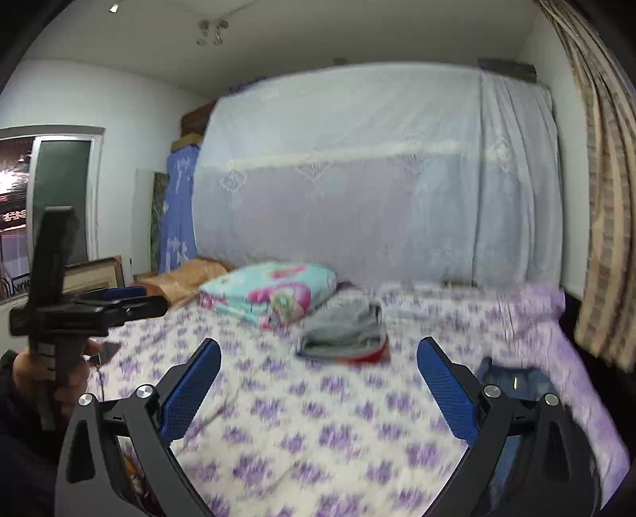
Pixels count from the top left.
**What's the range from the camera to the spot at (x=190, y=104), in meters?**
1.662 meters

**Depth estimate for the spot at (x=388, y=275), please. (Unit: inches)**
39.2 inches

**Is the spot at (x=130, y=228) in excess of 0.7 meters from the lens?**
yes

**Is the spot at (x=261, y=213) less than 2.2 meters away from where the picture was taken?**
yes

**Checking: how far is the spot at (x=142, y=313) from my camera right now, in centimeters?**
17.5 centimeters

